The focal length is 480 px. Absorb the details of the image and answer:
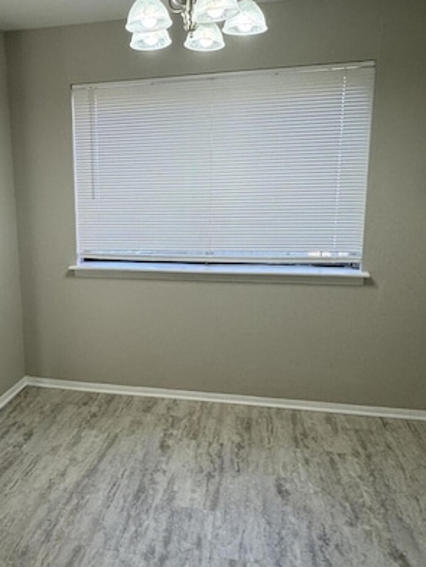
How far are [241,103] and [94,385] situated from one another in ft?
6.85

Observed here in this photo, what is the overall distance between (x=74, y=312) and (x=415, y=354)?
2.13m

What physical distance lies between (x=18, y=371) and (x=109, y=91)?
1.99m

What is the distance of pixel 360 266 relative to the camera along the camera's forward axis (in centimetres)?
305

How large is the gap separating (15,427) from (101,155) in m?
1.78

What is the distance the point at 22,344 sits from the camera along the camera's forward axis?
3295mm

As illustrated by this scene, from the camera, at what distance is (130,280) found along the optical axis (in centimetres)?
315

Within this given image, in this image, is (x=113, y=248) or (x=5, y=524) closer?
(x=5, y=524)

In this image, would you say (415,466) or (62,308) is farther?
(62,308)

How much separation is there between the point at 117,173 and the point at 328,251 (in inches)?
54.6

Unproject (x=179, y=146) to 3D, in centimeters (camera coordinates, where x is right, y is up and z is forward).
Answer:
(-23, 85, 298)

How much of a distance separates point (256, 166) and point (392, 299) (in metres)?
1.11

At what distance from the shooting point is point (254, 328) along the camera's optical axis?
10.3 feet

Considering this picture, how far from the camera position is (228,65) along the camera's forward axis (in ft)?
9.30

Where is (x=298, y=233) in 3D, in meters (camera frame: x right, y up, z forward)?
(0.48, 0.31, 3.05)

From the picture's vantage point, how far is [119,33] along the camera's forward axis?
2.86 m

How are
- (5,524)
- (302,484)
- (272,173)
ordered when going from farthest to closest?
(272,173) > (302,484) > (5,524)

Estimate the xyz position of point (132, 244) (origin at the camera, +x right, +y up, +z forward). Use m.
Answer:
(-0.56, 0.26, 3.15)

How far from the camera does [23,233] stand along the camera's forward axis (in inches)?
124

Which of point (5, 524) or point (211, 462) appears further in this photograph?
point (211, 462)

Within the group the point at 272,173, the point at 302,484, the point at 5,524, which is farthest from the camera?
the point at 272,173

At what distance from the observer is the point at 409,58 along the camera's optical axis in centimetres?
280

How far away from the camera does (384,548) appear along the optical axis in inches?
82.9
